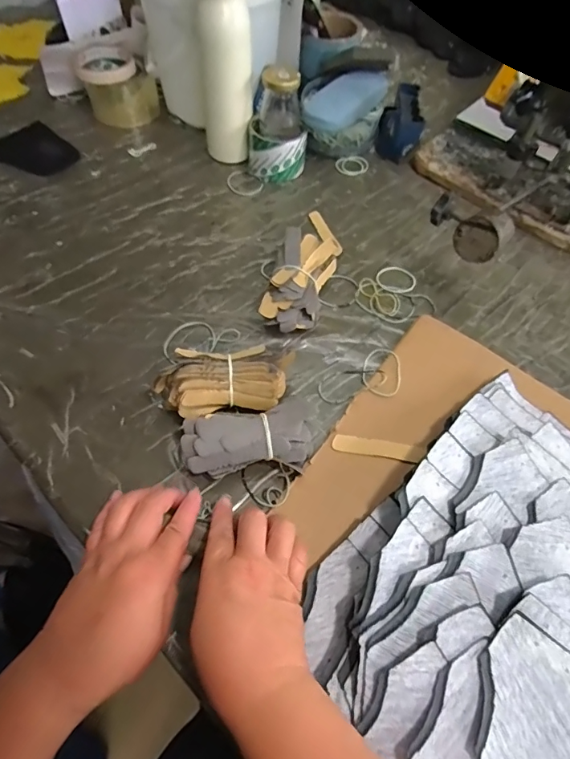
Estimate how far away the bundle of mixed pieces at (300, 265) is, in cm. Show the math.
Edge pixels: (322, 217), (280, 332)
True size ≈ 14.0 cm
Apparent size = sqrt((322 - 280)^2 + (332 - 217)^2) = 122 px
Focal length ≈ 450 px
Distance = focal length * true size / apparent size = 450 * 14.0 / 122 = 51.6 cm
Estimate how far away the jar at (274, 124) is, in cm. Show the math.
Edge pixels: (277, 65), (277, 183)
True size ≈ 16.3 cm
Apparent size = 183 - 65 = 118 px
Distance = focal length * true size / apparent size = 450 * 16.3 / 118 = 62.2 cm
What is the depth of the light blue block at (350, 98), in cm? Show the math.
Edge pixels: (306, 124), (387, 74)
True size ≈ 13.4 cm
Apparent size = sqrt((387 - 306)^2 + (124 - 74)^2) = 95 px
Distance = focal length * true size / apparent size = 450 * 13.4 / 95 = 63.5 cm
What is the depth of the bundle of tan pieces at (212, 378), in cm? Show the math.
Edge pixels: (153, 386), (286, 382)
True size ≈ 12.8 cm
Apparent size = sqrt((286 - 153)^2 + (386 - 382)^2) = 133 px
Distance = focal length * true size / apparent size = 450 * 12.8 / 133 = 43.3 cm
